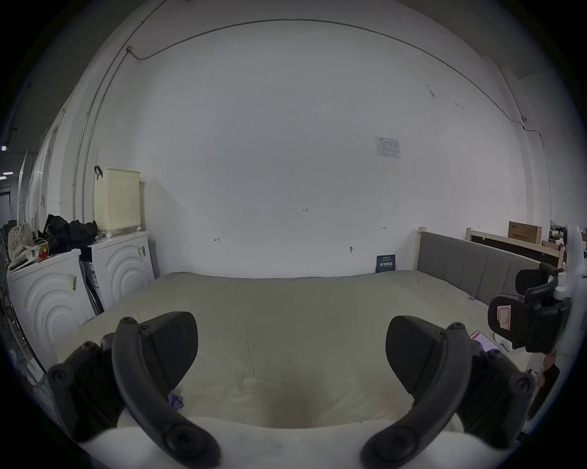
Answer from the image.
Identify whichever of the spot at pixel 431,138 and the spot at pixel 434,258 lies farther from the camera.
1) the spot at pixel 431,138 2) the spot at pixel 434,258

1

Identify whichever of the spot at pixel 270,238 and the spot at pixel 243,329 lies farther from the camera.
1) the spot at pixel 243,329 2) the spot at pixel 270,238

2

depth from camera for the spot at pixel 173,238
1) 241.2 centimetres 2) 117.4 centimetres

2

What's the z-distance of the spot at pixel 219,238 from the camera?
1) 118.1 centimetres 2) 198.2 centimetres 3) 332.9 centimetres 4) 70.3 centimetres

1

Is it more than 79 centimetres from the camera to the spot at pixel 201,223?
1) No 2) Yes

2

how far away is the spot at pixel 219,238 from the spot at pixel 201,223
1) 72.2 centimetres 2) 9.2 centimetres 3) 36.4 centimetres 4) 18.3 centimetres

4

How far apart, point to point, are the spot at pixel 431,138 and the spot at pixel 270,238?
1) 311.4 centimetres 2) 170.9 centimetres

2

